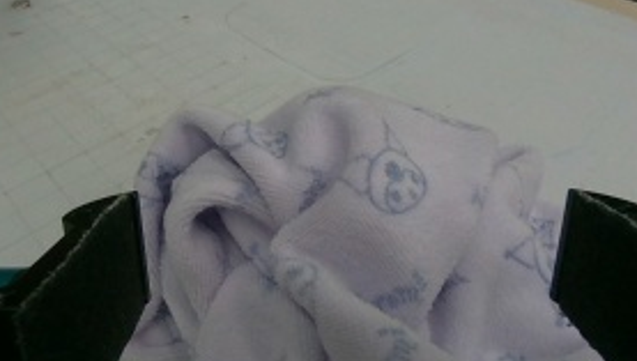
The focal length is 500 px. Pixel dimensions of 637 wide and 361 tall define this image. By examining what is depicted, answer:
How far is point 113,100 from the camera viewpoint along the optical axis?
32.7 cm

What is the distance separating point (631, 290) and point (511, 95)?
273 mm

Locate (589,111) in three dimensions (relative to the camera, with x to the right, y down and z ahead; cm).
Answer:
(16.9, -4.3, 32.0)

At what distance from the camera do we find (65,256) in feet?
0.225

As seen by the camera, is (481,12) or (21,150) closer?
(21,150)

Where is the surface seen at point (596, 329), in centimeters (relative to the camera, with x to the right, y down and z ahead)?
(4.6, 2.5, 8.4)

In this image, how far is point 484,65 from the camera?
1.161ft

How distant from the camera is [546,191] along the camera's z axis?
0.270 m

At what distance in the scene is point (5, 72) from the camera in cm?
35.3

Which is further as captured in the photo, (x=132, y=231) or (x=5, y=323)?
(x=132, y=231)

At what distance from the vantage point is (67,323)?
6.7 centimetres

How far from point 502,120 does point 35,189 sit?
0.275 m

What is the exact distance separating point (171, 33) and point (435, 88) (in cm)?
20.6

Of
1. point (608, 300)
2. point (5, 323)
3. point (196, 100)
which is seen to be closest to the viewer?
point (5, 323)

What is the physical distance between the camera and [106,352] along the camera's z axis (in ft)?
0.248

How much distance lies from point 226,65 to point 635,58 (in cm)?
28.9

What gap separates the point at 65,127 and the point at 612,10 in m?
0.422

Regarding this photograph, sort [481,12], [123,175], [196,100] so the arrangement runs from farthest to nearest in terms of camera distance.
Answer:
[481,12], [196,100], [123,175]

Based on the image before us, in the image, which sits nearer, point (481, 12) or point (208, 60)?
point (208, 60)

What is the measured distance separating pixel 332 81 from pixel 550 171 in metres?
0.146

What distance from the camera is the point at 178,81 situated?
0.342m

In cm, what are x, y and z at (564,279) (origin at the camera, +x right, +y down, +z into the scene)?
(4.5, 1.8, 9.3)

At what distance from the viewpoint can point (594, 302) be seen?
8.5 cm
